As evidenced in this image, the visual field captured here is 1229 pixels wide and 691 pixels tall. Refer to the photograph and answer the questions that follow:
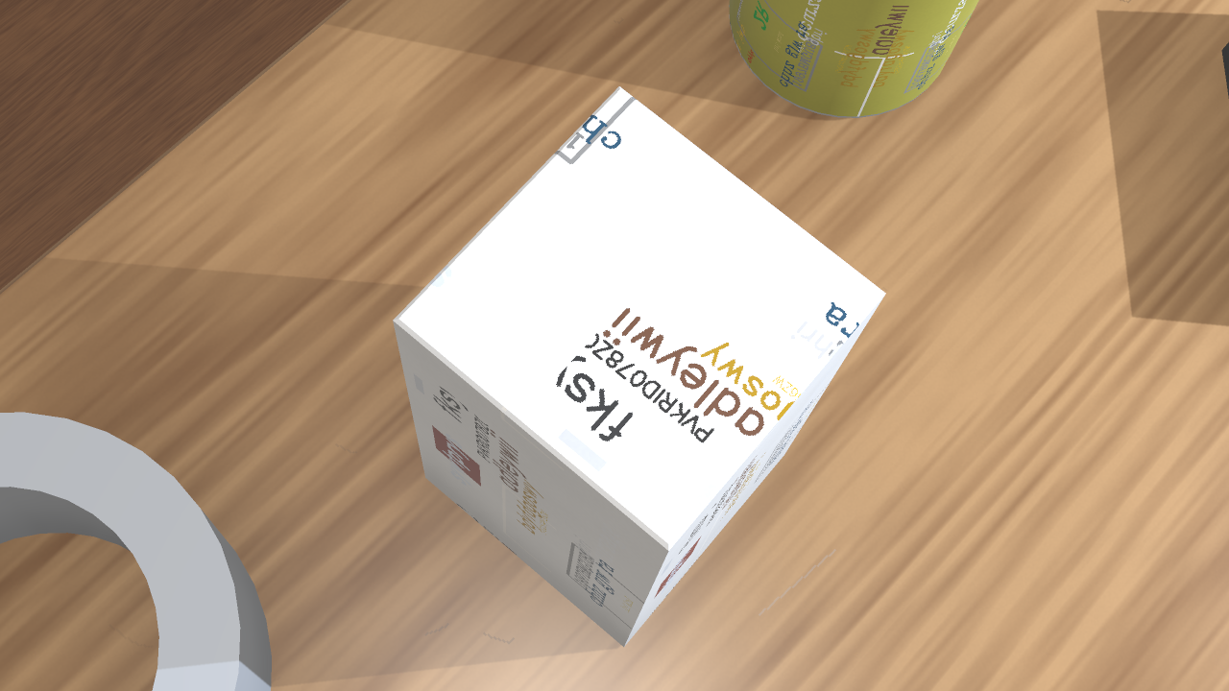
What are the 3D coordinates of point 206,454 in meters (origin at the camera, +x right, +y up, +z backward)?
(-0.105, -0.028, -0.404)

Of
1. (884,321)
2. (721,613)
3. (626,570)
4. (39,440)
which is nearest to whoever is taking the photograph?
(626,570)

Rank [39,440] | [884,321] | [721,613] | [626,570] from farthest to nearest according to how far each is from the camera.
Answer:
1. [884,321]
2. [721,613]
3. [39,440]
4. [626,570]

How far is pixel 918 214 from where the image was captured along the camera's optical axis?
439 millimetres

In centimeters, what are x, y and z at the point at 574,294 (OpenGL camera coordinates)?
(-0.8, 1.0, -29.6)

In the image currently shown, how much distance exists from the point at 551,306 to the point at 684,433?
0.04m

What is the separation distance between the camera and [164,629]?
0.34 metres

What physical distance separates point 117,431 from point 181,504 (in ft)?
0.21

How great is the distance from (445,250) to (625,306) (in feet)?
0.46

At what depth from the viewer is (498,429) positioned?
0.30m

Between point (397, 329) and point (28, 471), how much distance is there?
111 mm

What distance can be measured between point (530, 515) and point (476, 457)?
0.77 inches

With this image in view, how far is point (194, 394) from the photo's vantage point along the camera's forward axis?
0.41m

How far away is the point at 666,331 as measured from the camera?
11.59 inches

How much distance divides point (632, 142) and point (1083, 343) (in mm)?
180

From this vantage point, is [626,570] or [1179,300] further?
[1179,300]

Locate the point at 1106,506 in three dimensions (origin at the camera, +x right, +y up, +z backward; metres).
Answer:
(0.131, -0.043, -0.415)

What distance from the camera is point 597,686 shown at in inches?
15.38

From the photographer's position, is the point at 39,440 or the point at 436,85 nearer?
the point at 39,440

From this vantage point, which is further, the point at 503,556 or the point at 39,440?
the point at 503,556

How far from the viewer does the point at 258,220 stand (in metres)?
0.43

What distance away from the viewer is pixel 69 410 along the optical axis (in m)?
0.41

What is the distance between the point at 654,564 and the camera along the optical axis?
29.8 cm
